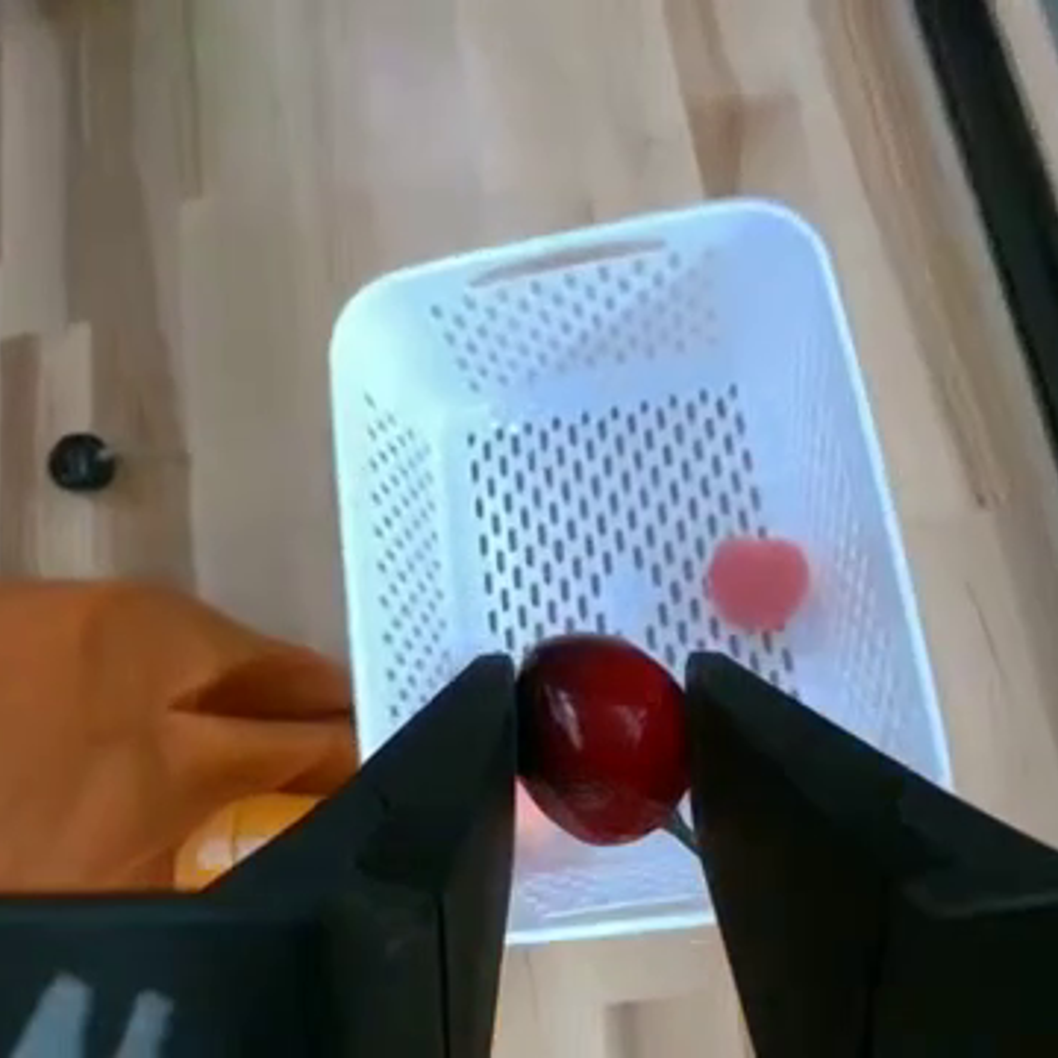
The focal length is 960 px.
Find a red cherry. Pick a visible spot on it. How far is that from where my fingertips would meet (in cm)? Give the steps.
Where the fingertips would meet: at (615, 693), depth ≈ 10.9 cm
Red cherry: at (598, 695), depth ≈ 9.9 cm
Forward = object depth - fingertip depth = 9.9 - 10.9 = -1.0 cm
Right of the fingertips ≈ -0.3 cm
Down from the fingertips ≈ -0.1 cm
Distance = √(forward² + right² + down²) = √((-1.0)² + (-0.3)² + (-0.1)²) = 1.0 cm
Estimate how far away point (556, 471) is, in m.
0.354
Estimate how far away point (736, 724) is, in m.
0.086
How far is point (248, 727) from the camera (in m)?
0.314
